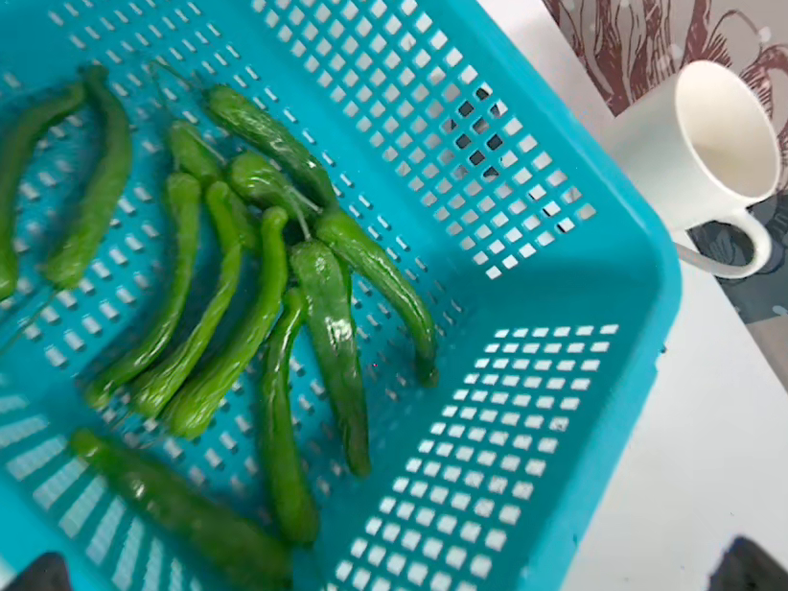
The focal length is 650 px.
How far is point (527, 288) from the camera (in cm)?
34.3
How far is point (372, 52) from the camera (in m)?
0.330
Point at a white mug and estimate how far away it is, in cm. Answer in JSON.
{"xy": [688, 176], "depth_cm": 34.6}
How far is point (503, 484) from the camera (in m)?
0.259
